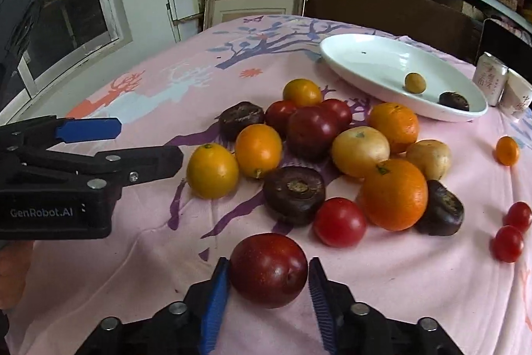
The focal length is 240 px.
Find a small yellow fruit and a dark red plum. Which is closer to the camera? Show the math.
Small yellow fruit: at (415, 82), depth ≈ 22.9 cm
Dark red plum: at (268, 269), depth ≈ 10.4 cm
Depths: 10.4 < 22.9
Closer to the camera: dark red plum
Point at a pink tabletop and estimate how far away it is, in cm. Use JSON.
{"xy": [114, 288], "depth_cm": 12.9}
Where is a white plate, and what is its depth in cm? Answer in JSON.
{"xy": [366, 56], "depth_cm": 31.5}
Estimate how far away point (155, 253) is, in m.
0.140
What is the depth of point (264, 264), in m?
0.105
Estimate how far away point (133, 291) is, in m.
0.128
